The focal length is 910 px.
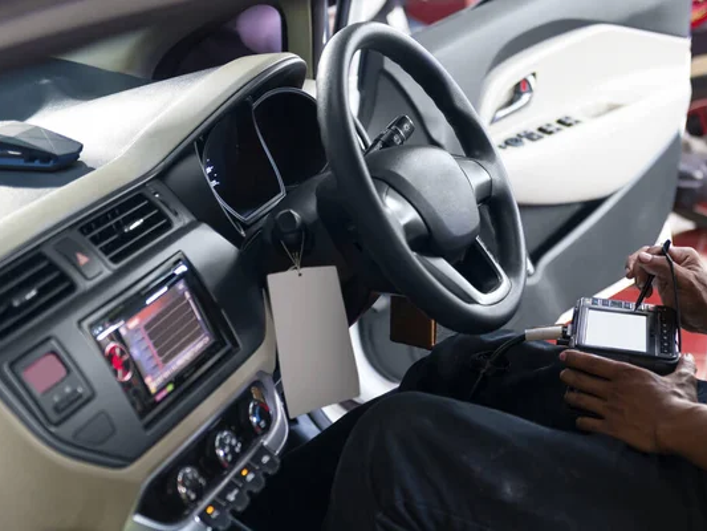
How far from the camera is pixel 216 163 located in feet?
3.91

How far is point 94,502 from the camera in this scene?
892 mm

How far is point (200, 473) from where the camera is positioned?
0.99m

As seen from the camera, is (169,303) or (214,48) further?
(214,48)

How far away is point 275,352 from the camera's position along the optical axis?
43.0 inches

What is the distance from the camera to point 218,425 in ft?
3.32

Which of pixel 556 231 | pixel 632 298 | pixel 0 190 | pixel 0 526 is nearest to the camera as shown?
pixel 0 526

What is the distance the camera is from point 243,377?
3.42 feet

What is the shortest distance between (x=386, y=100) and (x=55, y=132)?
664 mm

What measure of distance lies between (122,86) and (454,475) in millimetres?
851

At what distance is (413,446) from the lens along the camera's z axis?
978 millimetres

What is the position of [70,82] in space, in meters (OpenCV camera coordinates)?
(-0.44, -0.29, 1.43)

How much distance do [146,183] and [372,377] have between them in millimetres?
851

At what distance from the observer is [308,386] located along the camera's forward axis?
105 centimetres

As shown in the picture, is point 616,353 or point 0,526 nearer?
point 0,526

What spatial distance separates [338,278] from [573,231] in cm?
102

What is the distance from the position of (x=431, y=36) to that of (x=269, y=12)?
30 cm

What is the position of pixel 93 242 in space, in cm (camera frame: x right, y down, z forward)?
(-27, -2, 95)

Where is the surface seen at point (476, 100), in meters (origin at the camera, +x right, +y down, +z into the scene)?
(0.23, -0.31, 1.72)

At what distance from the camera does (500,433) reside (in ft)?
3.22

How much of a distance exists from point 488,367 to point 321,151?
388 mm

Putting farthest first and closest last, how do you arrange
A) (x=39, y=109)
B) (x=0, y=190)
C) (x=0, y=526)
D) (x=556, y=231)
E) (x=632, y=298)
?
(x=556, y=231), (x=632, y=298), (x=39, y=109), (x=0, y=190), (x=0, y=526)

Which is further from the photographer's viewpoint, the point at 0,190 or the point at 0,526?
the point at 0,190
